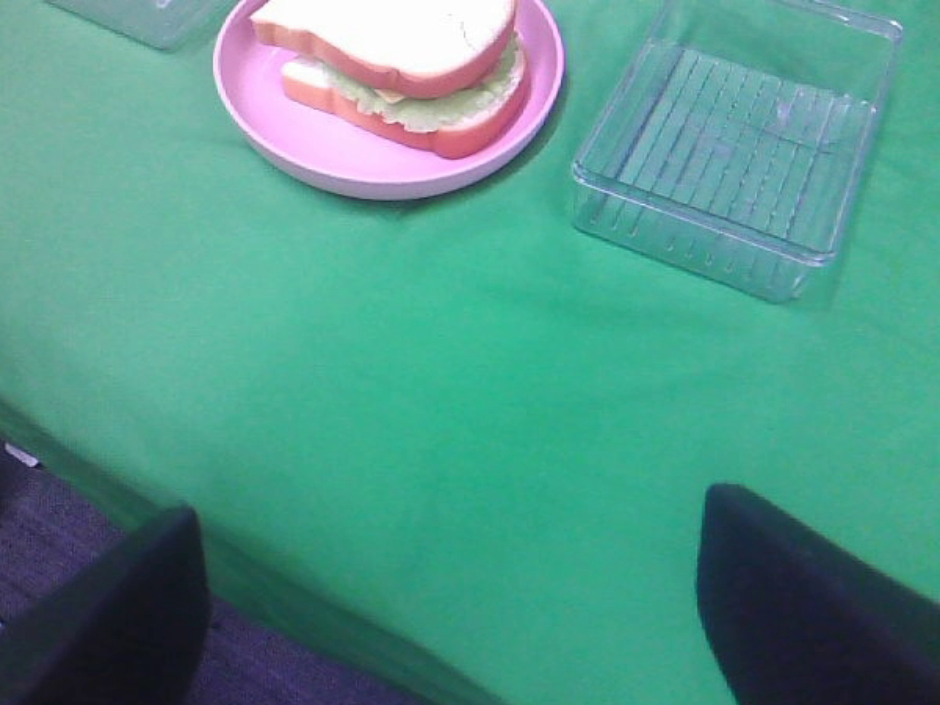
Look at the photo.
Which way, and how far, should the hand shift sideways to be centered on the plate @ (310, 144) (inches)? Probably 2.7 in to the left.
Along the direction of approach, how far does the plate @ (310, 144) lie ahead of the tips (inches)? Close to 14.8 in.
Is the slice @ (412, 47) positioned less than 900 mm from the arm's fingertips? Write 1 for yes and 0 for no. 1
